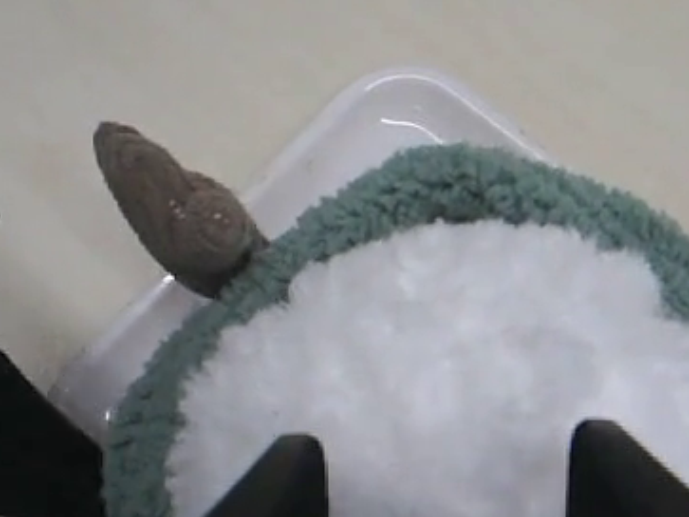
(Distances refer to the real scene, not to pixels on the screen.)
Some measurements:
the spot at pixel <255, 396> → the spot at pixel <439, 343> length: 3.1 cm
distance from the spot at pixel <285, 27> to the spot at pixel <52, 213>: 11.8 cm
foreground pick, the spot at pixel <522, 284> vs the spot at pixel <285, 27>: the spot at pixel <522, 284>
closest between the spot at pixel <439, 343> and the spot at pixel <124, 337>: the spot at pixel <439, 343>
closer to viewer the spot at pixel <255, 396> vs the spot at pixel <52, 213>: the spot at pixel <255, 396>
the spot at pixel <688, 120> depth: 35.5 cm
